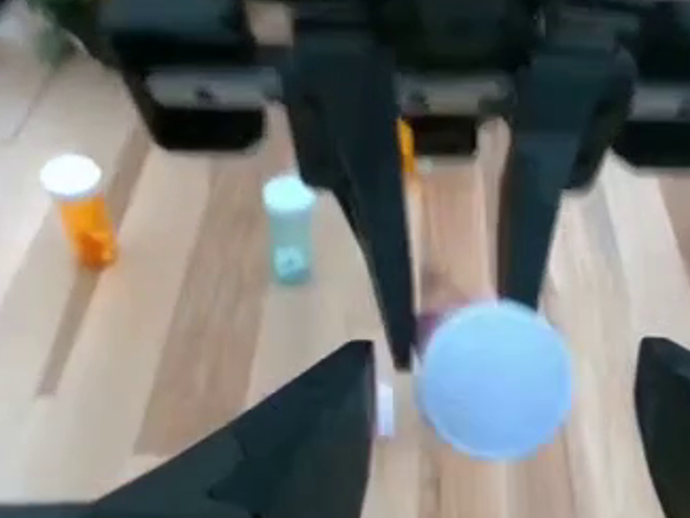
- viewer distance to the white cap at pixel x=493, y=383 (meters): 0.113
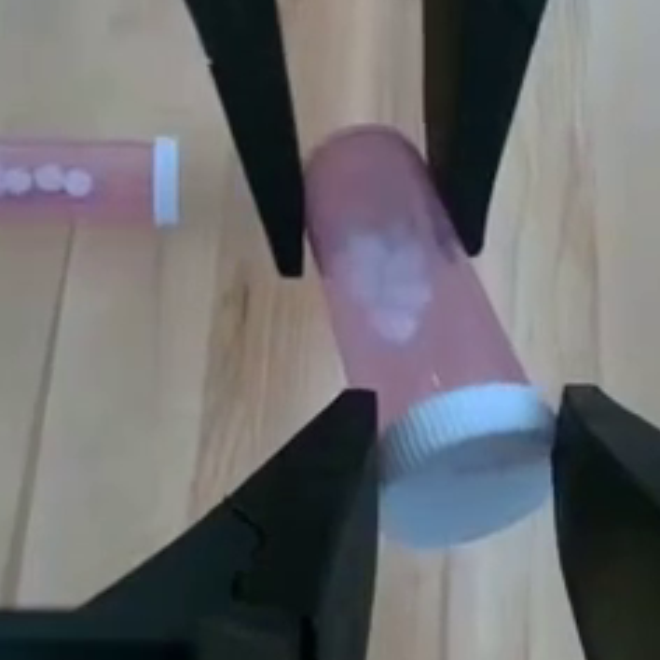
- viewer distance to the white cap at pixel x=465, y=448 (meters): 0.104
